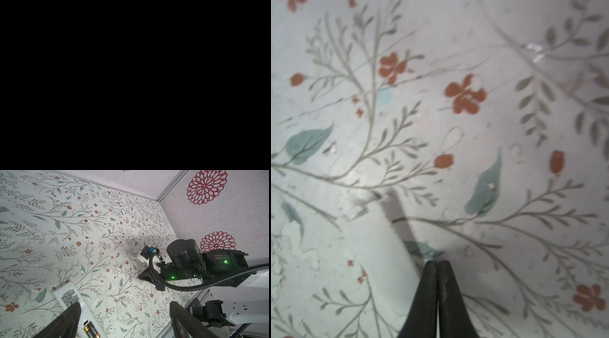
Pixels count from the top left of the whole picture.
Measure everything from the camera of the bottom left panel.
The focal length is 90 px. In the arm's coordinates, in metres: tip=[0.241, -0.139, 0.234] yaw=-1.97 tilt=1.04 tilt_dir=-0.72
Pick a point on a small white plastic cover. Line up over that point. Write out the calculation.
Small white plastic cover: pixel (136, 282)
Where the gripper would land: (87, 307)
Gap right in the picture ≈ 0.179 m
Gap up in the picture ≈ 0.084 m
Picture right, in the arm's axes = (cos(yaw), sin(yaw)) = (cos(-1.97), sin(-1.97)) = (-0.389, -0.921)
Picture up, in the arm's axes = (-sin(yaw), cos(yaw)) = (0.921, -0.389)
Move = gap right · picture right + gap up · picture up = 0.179 · (-0.389, -0.921) + 0.084 · (0.921, -0.389) = (0.008, -0.198) m
Target = tip + move = (0.241, -0.139) + (0.008, -0.198) = (0.249, -0.337) m
Distance to move = √(0.008² + (-0.198)²) = 0.198 m
Lined up before moving (within 0.02 m)? 0.198 ≥ 0.02, so no
